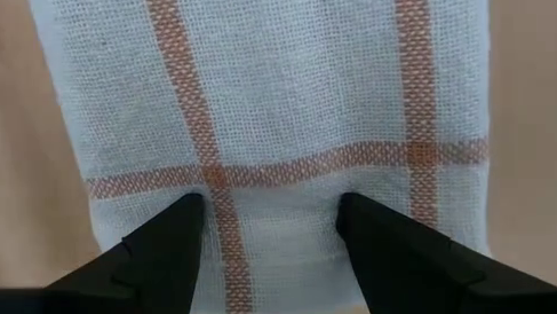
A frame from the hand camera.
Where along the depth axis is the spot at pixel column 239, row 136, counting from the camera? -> around 0.104 m
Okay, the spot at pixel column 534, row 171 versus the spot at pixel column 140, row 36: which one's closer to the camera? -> the spot at pixel column 140, row 36
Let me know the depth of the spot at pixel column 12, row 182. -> around 0.107 m
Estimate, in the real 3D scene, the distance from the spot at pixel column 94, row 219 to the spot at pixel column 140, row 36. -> around 0.056 m
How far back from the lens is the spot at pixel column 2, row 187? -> around 0.107 m
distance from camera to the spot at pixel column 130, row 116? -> around 0.100 m
